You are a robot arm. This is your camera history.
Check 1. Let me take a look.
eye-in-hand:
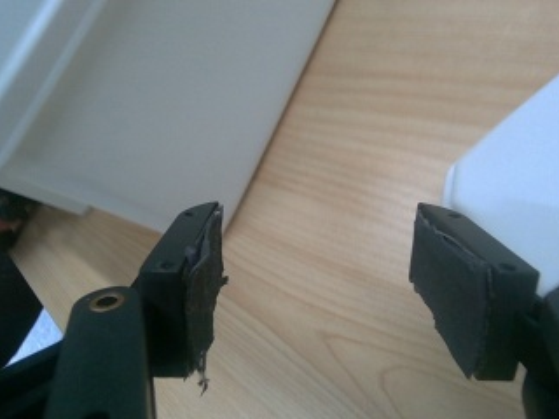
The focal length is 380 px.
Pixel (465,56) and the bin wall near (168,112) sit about 0.141 m from each other.
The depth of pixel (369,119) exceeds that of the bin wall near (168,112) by 0.028 m.
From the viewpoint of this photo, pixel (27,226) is 0.383 m away.
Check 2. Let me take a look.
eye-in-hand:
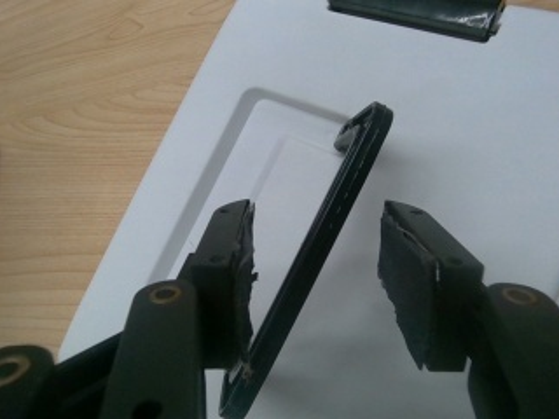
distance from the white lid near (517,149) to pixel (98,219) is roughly 0.222 m
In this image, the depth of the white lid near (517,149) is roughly 0.134 m.
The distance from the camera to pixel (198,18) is 0.235 m.
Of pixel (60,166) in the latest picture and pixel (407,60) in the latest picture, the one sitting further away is pixel (60,166) in the latest picture.
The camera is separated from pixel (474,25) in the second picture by 0.143 m.
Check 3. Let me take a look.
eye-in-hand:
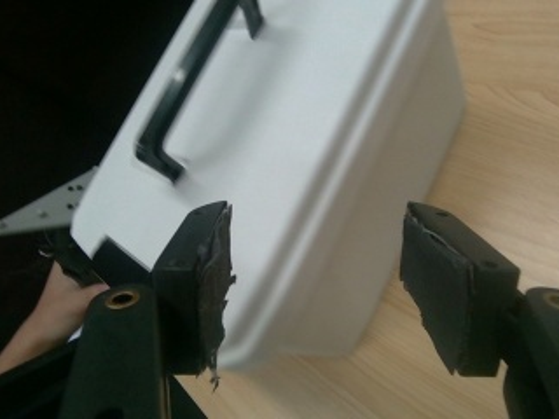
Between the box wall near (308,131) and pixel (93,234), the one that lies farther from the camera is pixel (93,234).
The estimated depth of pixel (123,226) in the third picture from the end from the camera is 0.287 m.
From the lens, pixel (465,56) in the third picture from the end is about 0.178 m away.
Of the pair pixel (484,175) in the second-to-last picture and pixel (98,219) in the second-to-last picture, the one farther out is pixel (98,219) in the second-to-last picture.
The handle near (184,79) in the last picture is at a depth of 0.176 m.
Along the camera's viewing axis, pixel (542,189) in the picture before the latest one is 0.130 m out.
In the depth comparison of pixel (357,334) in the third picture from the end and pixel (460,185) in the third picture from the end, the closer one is pixel (460,185) in the third picture from the end.
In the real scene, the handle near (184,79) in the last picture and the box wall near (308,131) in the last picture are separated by 0.063 m, point to point.
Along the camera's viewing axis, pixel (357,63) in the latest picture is 0.171 m out.
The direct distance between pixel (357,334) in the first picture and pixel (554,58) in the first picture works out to 0.142 m.
